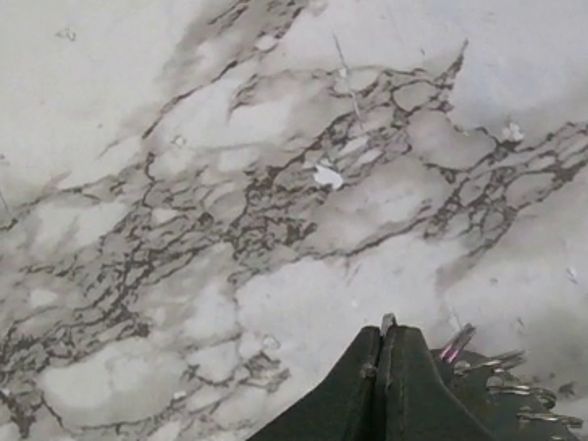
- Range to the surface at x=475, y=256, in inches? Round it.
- Approx. 8 in.
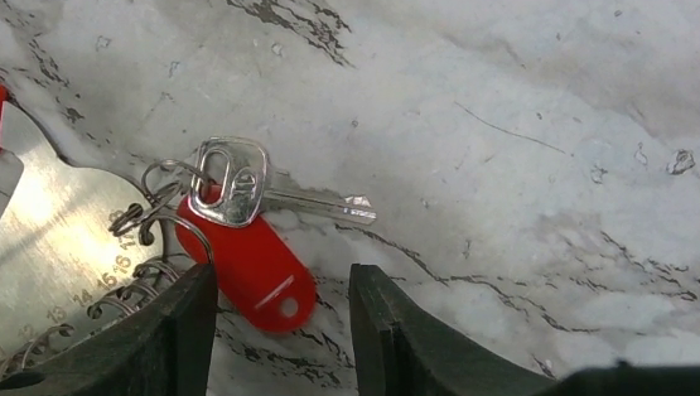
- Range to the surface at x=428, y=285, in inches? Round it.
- Approx. 6 in.
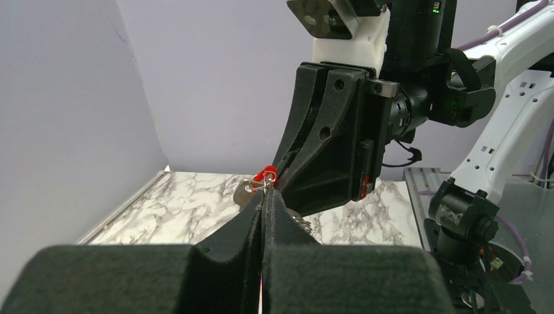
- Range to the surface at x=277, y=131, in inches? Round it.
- Approx. 32 in.
